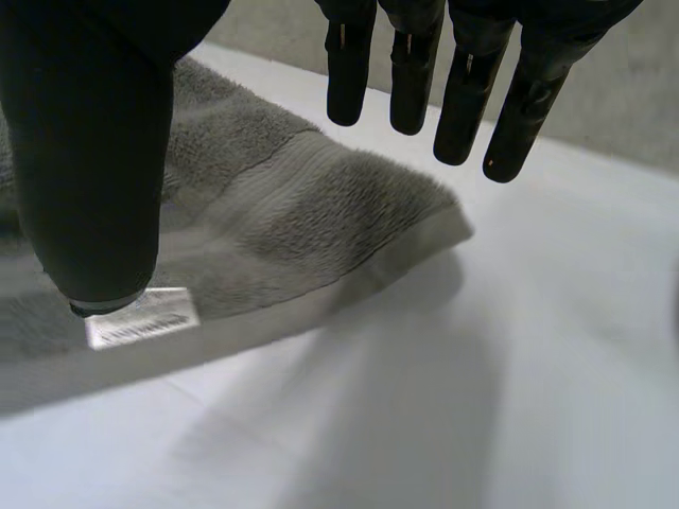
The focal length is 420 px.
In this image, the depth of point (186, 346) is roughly 19.6 centimetres.
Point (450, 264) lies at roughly 28.5 centimetres from the camera.
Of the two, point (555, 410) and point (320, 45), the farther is point (320, 45).
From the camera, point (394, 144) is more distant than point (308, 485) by 29.6 centimetres.
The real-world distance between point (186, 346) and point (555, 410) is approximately 18.0 centimetres.
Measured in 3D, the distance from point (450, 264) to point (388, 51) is 43.1 centimetres.
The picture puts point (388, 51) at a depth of 59.8 centimetres.
